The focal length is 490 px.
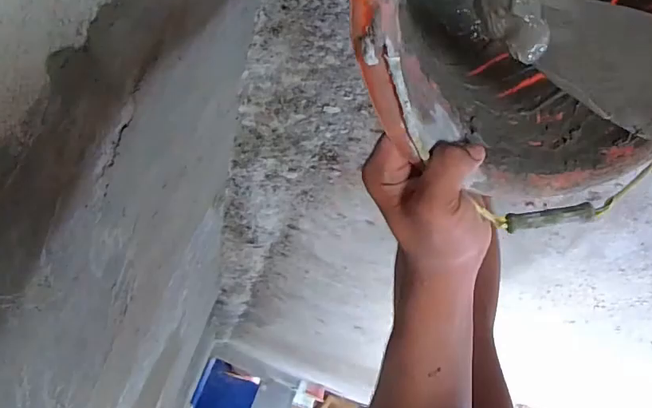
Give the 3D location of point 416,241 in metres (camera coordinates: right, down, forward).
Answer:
(0.059, 0.025, 0.322)

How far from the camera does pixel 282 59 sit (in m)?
0.828

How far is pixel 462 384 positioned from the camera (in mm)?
368

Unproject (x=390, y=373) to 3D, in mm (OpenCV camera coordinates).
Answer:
(45, 135, 373)

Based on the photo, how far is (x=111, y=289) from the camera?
64.5 centimetres

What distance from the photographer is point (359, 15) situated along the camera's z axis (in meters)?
0.259

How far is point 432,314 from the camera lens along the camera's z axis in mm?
343

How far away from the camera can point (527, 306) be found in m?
1.419

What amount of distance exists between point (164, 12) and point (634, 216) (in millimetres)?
927

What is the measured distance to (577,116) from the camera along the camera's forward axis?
0.364m

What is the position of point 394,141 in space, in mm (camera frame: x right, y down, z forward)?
(44, -40, 312)

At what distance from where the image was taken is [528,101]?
391mm

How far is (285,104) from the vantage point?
3.097 ft
